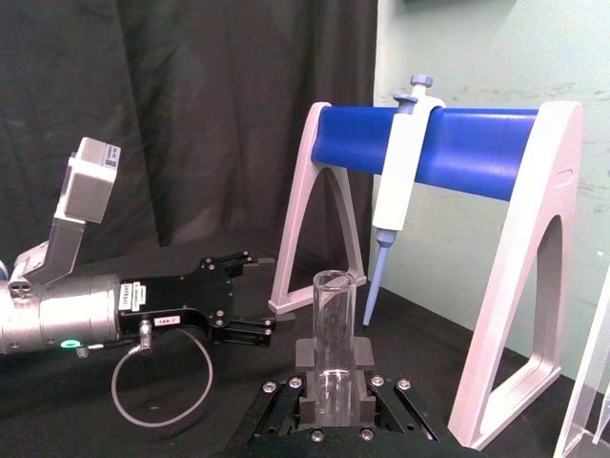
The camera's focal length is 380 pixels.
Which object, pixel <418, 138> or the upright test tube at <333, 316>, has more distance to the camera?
pixel <418, 138>
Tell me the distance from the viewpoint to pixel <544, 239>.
0.31 meters
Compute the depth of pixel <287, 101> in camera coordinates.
0.79 meters
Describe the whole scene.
A lab-style setup sits on a dark surface, with a dark curtain and a pale wall behind it. A gripper holds a clear cylindrical vessel upright in the foreground, and a second robot arm with a black gripper reaches in from the left. On the right, a white and blue pipette hangs from a stand with a blue crossbar.
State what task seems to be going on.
A robot gripper is holding a clear glass tube upright, seemingly as part of a lab handling task.
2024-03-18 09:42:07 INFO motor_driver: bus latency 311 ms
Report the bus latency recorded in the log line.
The bus latency recorded is 311 ms.
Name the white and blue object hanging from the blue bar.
It is a pipette.
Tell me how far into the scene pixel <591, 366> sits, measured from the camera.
0.27 meters
